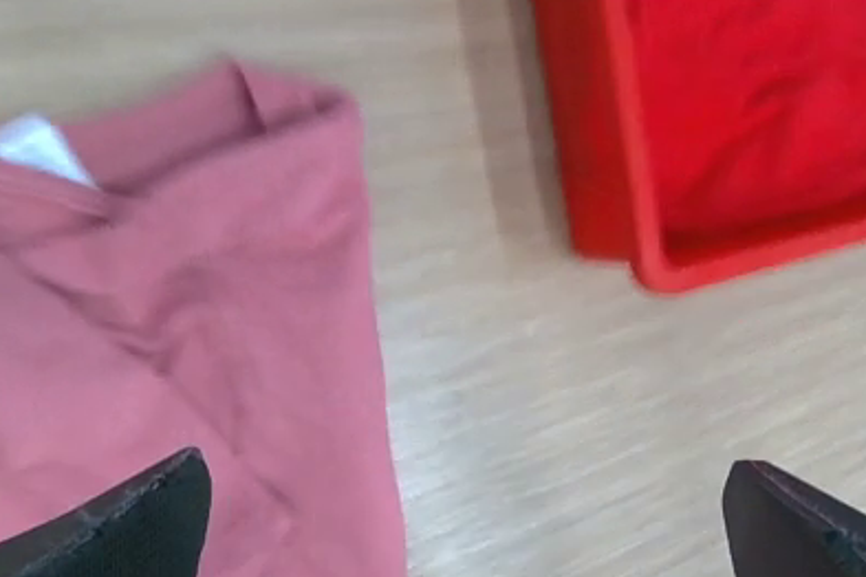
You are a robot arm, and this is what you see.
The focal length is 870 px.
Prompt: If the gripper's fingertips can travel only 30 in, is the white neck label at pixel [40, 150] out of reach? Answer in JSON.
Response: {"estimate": false}

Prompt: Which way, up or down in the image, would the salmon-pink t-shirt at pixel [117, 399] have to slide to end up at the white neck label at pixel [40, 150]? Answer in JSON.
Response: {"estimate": "up"}

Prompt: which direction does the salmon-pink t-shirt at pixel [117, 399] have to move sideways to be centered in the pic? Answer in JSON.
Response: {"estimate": "right"}

